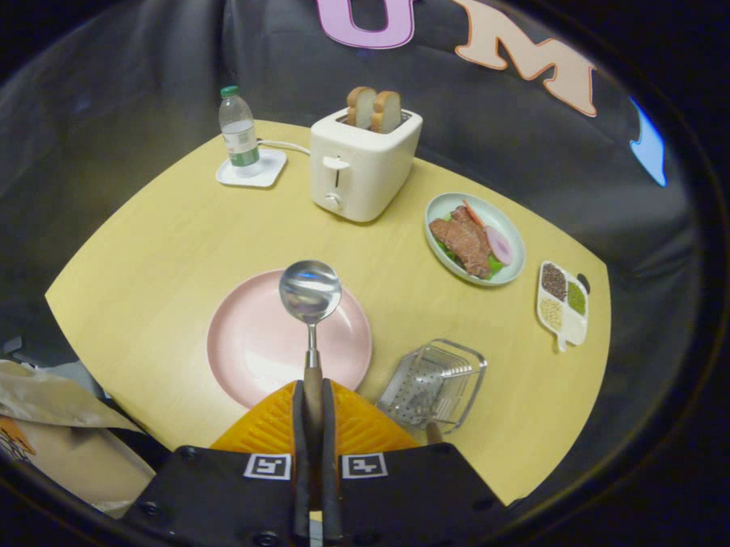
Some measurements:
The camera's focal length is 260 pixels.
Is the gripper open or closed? The gripper is closed around the handle of a spoon.
Which is farther out, the spoon at 310,301 or the white toaster at 364,167? The white toaster
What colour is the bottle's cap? The bottle's cap is green.
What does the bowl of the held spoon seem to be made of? Shiny metal
